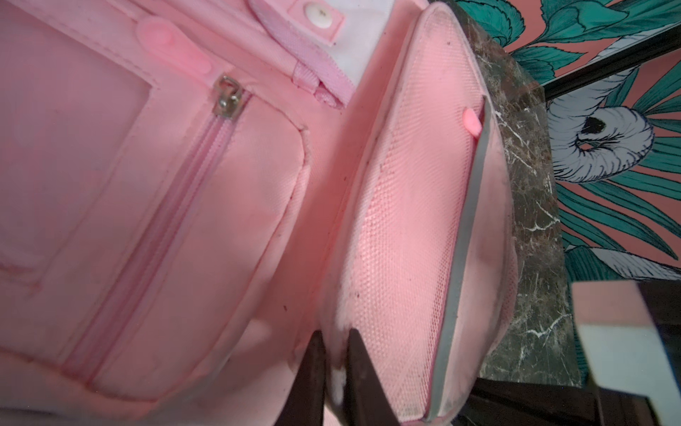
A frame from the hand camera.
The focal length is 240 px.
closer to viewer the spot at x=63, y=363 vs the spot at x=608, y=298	The spot at x=63, y=363
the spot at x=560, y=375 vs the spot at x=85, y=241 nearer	The spot at x=85, y=241
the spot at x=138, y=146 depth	8.2 centimeters
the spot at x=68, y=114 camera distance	7.4 centimeters
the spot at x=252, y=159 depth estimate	9.9 centimeters
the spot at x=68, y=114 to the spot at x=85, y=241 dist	3.7 centimeters
